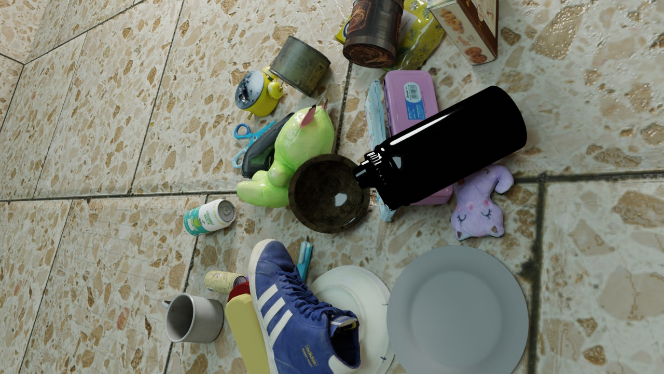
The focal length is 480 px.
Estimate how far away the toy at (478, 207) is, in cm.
59.7
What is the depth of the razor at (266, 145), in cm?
88.1
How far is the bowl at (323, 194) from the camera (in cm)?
72.7
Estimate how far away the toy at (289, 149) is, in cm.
78.5
